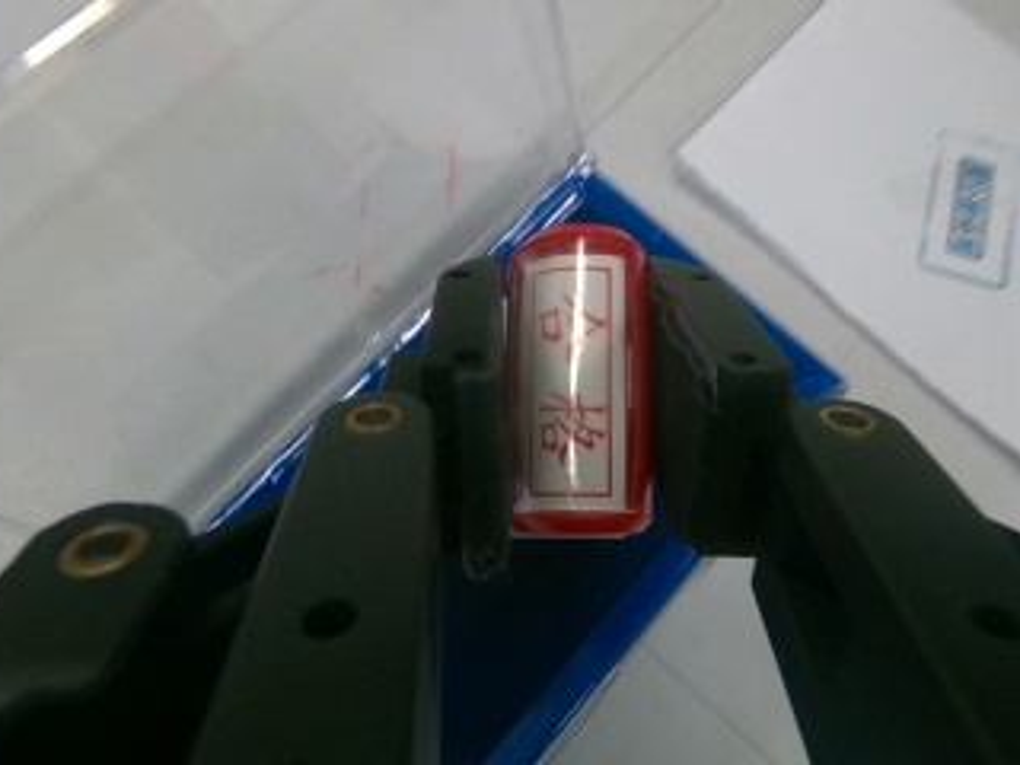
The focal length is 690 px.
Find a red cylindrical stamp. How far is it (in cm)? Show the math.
Position in the image: (578, 266)
Endpoints: (578, 224), (578, 533)
Size in the image = 533 - 224 = 309 px
Actual size: about 4.7 cm
Depth = focal length * actual size / size in the image = 690 * 4.7 / 309 = 10.5 cm
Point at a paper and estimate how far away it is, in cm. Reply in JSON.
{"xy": [973, 208], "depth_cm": 19.0}
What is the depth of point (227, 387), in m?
0.167
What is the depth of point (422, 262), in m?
0.179
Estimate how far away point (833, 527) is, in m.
0.066
